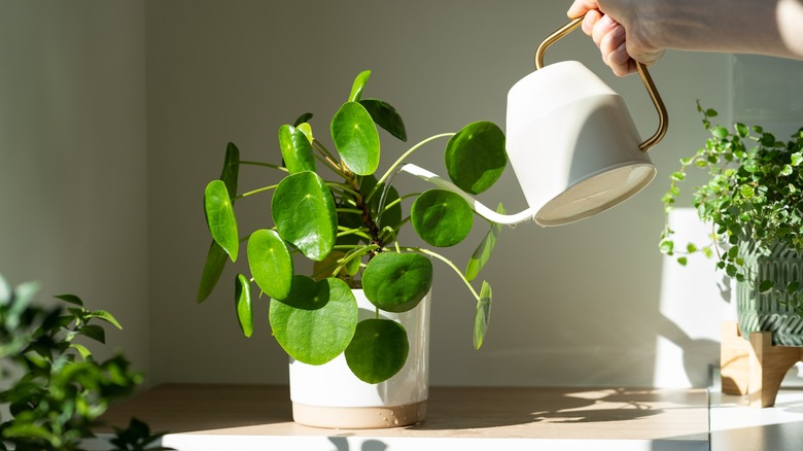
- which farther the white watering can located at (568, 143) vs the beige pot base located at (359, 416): The beige pot base
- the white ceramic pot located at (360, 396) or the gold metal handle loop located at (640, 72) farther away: The white ceramic pot
